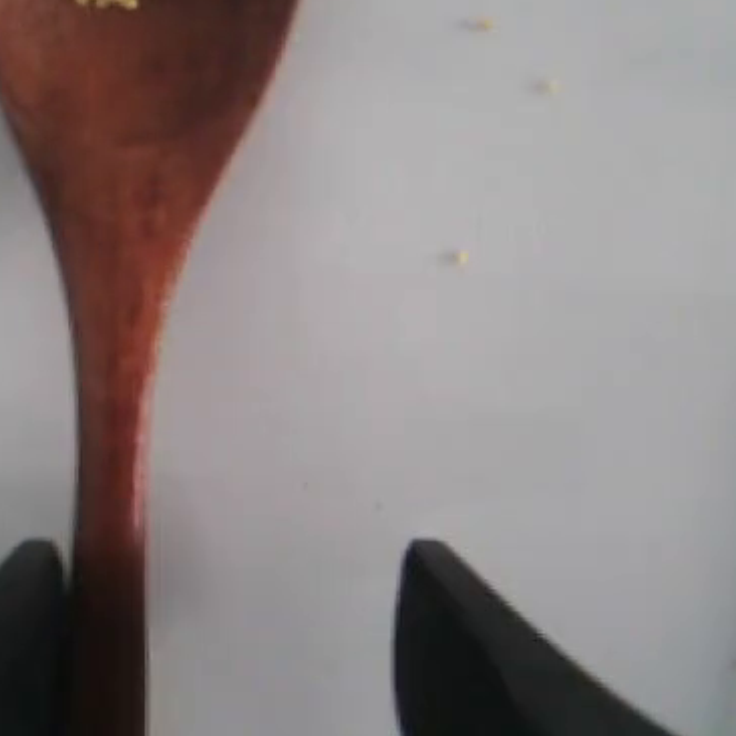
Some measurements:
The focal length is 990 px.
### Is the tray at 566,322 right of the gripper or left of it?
Right.

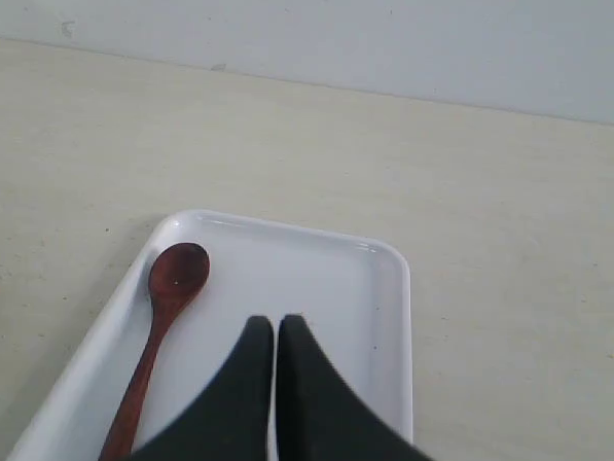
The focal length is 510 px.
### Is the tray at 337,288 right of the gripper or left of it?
Right.

